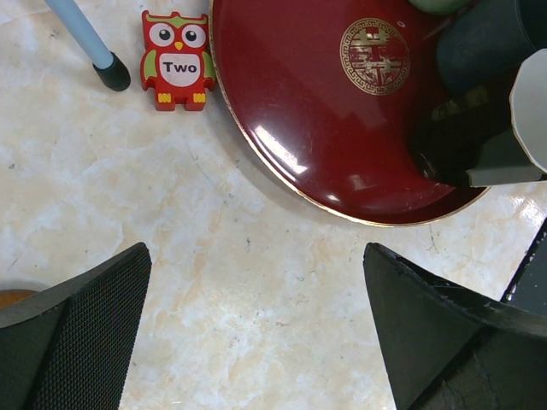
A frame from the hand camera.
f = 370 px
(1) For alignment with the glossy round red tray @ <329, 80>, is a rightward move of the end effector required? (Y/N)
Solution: Y
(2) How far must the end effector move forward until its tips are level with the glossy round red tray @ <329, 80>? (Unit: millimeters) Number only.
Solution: 203
